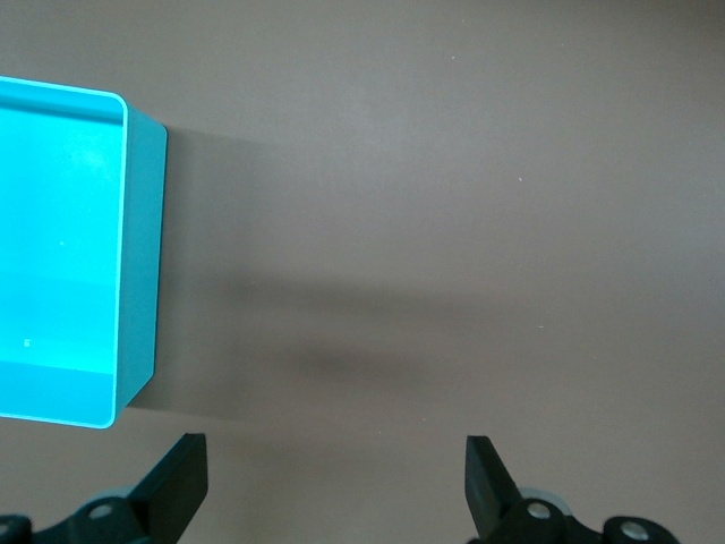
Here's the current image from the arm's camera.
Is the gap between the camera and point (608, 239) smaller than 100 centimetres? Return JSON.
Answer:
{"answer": true}
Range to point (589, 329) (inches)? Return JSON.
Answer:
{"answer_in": 20.7}
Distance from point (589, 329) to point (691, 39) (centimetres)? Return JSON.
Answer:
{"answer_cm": 33.3}
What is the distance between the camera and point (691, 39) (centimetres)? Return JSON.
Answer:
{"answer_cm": 46.8}
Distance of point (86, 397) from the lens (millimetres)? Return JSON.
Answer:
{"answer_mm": 479}
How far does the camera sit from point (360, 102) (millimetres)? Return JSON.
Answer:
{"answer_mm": 479}
